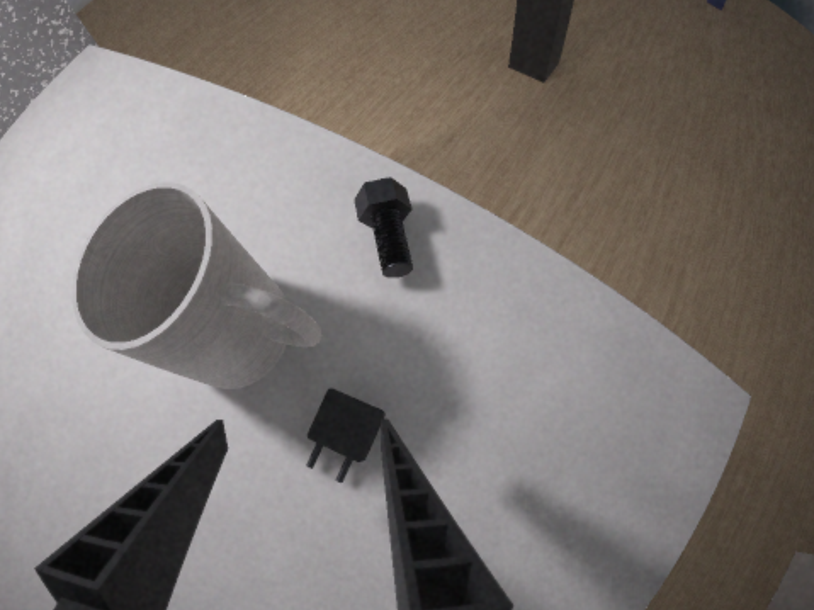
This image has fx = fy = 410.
In the eye-in-hand camera, the up/down gap between the gripper's aim and the mug is 0.06 meters up.
The off-center distance of the mug from the gripper centerline is 0.10 meters to the left.
The gap between the jaw tips and the charger is about 0.05 meters.
In camera coordinates, the mug has a depth of 0.23 meters.
Measured sideways from the fingers, the position of the bolt is 0.04 meters to the right.
The horizontal and vertical correction to target point <209, 301> is 0.04 meters to the left and 0.06 meters up.
